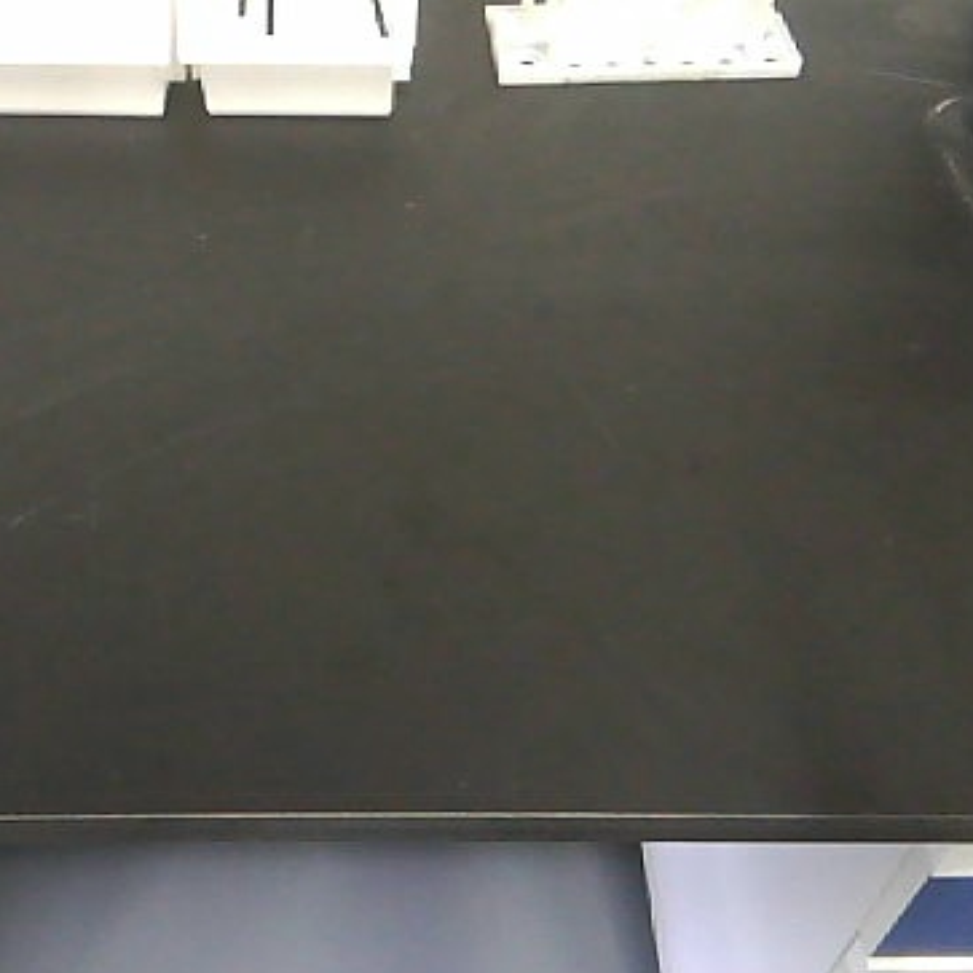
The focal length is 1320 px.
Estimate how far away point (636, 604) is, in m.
0.638
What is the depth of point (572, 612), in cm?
64.5
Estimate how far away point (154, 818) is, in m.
0.579
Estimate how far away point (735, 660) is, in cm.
62.7
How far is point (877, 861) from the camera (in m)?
0.740
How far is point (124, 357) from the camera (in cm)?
76.9
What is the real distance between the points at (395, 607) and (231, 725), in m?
0.103
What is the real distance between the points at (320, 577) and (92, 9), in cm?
54.6
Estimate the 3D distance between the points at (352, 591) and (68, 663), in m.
0.141
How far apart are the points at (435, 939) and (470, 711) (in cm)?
79.9
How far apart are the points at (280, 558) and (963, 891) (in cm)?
39.8
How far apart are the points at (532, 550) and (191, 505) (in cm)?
17.9
